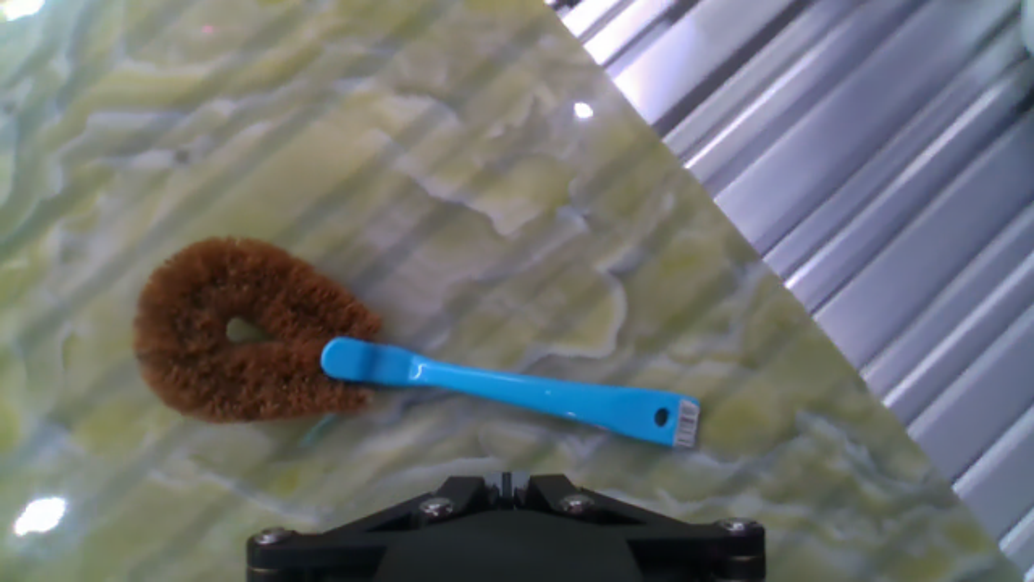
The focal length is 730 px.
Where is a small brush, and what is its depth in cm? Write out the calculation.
Pixel: (651, 414)
Edge pixels: (324, 349), (696, 425)
Size in the image = sqrt((696 - 324)^2 + (425 - 349)^2) = 380 px
Real size ≈ 18.2 cm
Depth = focal length * real size / size in the image = 730 * 18.2 / 380 = 35.0 cm
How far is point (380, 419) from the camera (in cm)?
35.7
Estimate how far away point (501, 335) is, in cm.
36.4
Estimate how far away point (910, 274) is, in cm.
38.5
